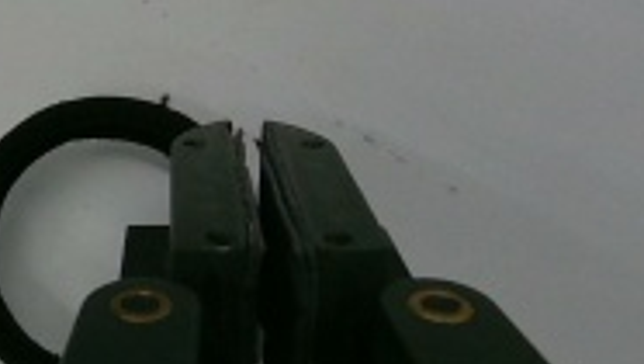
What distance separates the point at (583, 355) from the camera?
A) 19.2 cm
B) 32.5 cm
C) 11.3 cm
C
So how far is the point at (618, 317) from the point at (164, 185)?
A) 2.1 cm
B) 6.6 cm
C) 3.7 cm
B
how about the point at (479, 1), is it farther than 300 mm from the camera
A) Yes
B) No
B
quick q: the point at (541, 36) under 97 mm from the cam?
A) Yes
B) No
B
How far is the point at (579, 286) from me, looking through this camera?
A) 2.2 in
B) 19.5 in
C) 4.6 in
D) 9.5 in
C
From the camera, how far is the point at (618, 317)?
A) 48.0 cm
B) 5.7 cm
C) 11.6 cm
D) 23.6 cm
C
